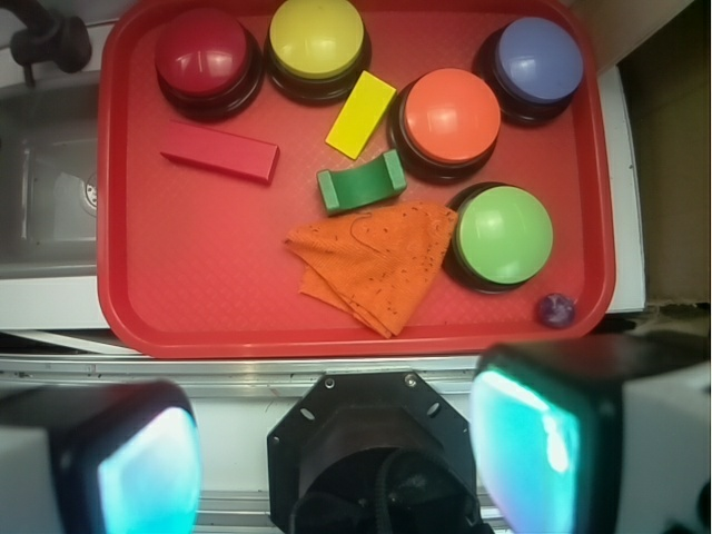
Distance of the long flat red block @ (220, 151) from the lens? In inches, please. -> Estimated at 11.0 in.
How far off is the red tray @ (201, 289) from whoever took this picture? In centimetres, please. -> The red tray @ (201, 289) sits about 28.7 cm away.
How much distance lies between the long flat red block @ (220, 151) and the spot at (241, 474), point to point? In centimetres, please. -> It comes to 25.2 cm.
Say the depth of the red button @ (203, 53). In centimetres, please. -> I'd estimate 25.8 cm.
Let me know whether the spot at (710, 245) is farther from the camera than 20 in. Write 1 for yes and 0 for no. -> 0
